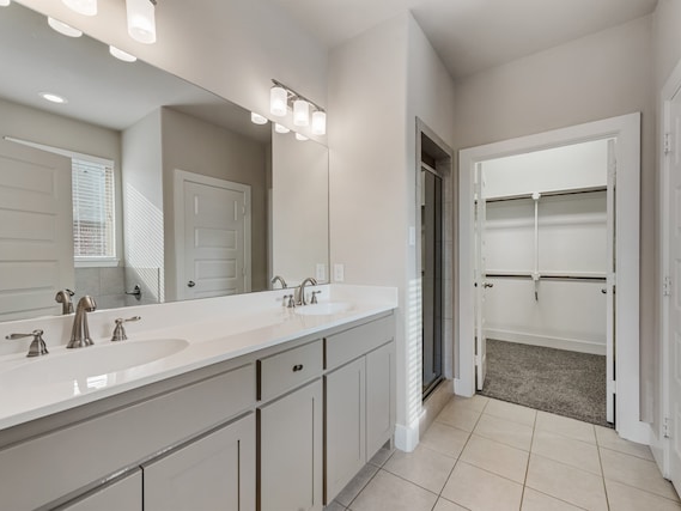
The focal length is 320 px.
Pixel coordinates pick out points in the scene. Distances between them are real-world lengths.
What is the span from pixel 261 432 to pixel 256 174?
1369 mm

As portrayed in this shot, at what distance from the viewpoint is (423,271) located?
2.52 m

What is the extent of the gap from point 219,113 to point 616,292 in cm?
268

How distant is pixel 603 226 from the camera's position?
363 cm

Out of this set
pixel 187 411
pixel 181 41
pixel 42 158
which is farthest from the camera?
pixel 181 41

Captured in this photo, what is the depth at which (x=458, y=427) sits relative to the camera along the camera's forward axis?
87.7 inches

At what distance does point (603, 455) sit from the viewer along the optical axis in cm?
191

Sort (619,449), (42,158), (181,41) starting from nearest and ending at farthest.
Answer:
(42,158) < (181,41) < (619,449)

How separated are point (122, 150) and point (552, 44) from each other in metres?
2.85

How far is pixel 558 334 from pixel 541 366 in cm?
85

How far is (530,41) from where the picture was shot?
2.27 meters

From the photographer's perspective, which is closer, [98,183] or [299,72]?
[98,183]

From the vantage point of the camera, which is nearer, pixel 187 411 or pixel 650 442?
pixel 187 411

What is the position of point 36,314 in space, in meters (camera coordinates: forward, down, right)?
(1.06, 0.20, -1.03)

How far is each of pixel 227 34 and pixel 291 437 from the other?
6.40 feet

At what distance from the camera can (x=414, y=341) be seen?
2.08 meters

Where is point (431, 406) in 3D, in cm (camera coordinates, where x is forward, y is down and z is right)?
(231, 110, 66)

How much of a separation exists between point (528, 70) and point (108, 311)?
3.10m

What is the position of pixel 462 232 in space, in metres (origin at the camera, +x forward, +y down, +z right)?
(2.67, -0.19, 1.02)

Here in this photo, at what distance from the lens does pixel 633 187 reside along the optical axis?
2.03m

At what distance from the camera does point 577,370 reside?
3237mm

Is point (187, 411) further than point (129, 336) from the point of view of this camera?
No

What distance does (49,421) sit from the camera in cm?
67
